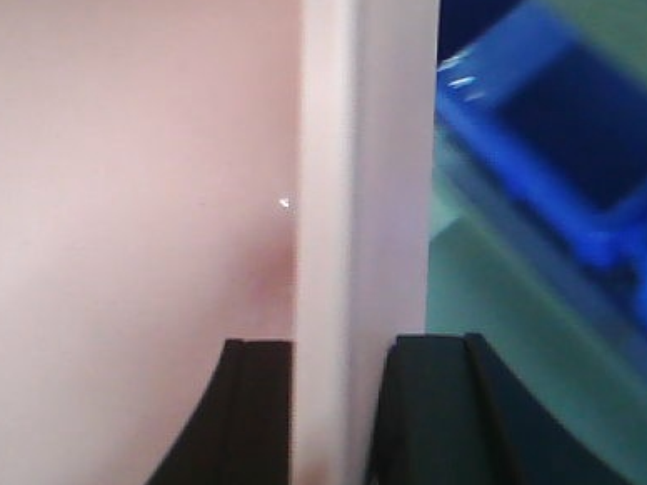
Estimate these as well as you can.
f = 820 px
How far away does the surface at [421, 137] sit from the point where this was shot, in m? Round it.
0.18 metres

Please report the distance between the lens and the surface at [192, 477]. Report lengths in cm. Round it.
8 centimetres

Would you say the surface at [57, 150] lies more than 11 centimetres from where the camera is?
Yes

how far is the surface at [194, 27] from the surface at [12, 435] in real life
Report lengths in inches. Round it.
4 inches

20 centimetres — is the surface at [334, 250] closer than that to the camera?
Yes

